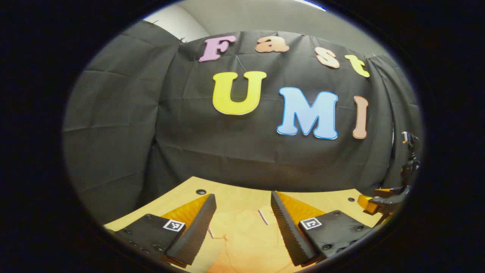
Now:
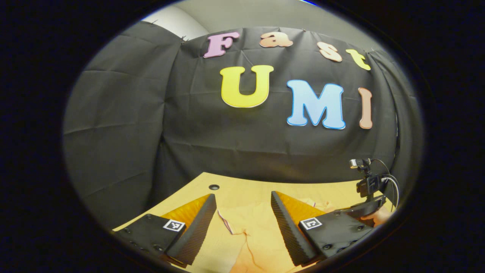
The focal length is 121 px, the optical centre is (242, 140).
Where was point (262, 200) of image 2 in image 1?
[247, 207]
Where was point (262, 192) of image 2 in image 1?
[248, 198]
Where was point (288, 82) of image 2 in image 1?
[281, 90]
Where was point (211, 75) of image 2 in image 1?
[204, 79]
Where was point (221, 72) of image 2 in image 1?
[214, 77]
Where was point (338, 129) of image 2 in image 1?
[329, 139]
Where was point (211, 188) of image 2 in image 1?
[198, 193]
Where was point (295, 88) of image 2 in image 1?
[287, 95]
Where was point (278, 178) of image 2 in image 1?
[265, 186]
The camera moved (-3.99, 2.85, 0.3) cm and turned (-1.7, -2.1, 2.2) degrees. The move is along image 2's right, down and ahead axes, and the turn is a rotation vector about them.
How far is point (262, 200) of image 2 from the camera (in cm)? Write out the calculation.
Match in image 1: (247, 207)
Lens distortion: too large to triangulate
Depth ~ 48.1 cm
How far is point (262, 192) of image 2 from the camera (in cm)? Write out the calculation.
Match in image 1: (248, 198)
Lens distortion: too large to triangulate
Depth ~ 55.6 cm
